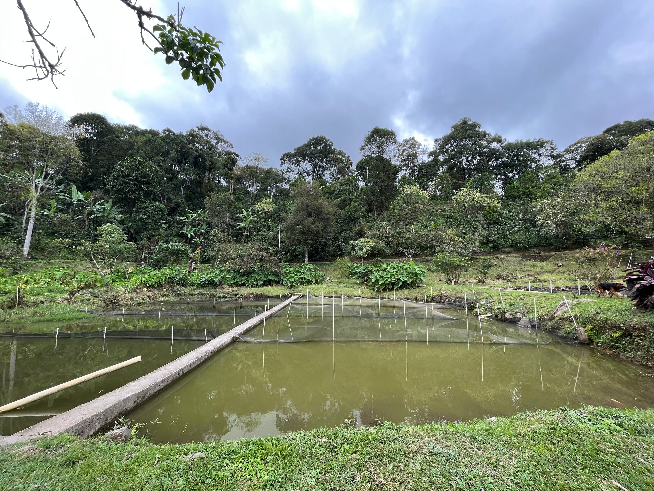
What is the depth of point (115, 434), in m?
2.197
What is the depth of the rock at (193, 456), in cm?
181.9
